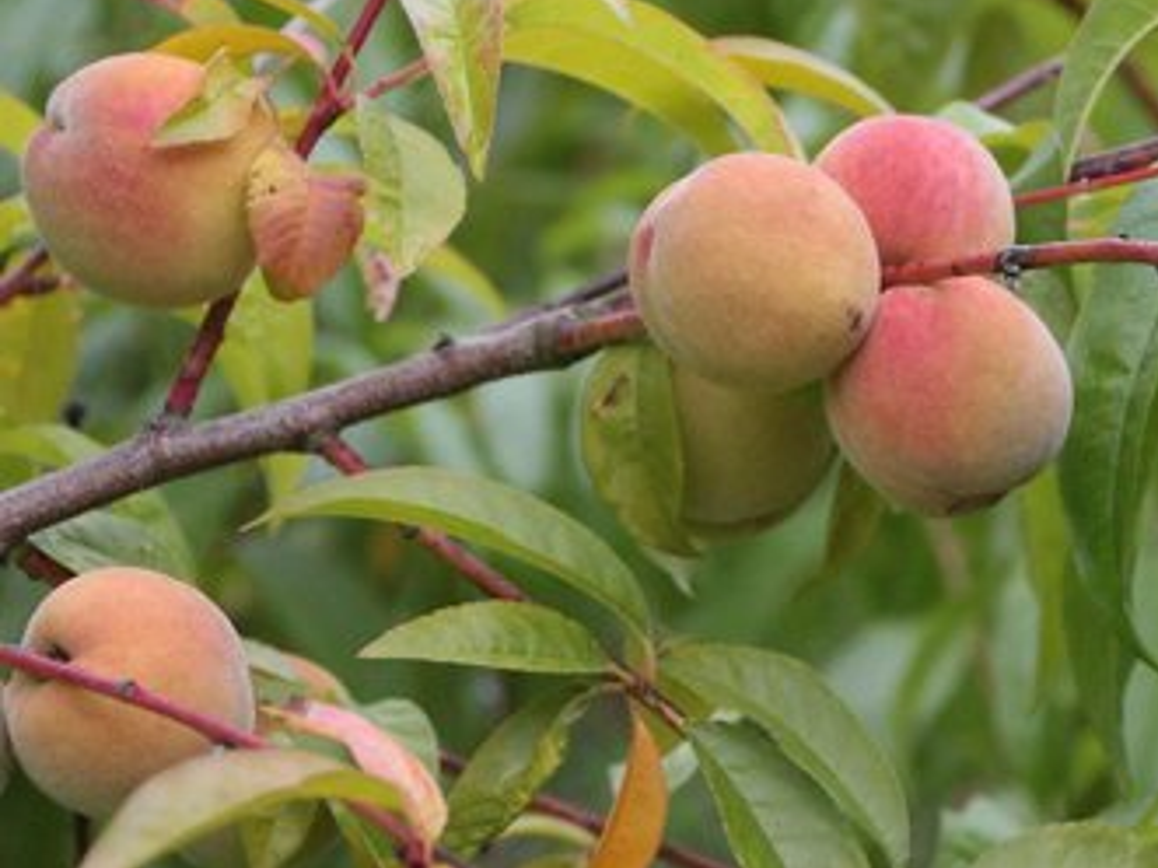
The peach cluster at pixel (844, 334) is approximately 0.10 meters in width.
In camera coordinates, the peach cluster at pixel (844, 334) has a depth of 0.92 meters.
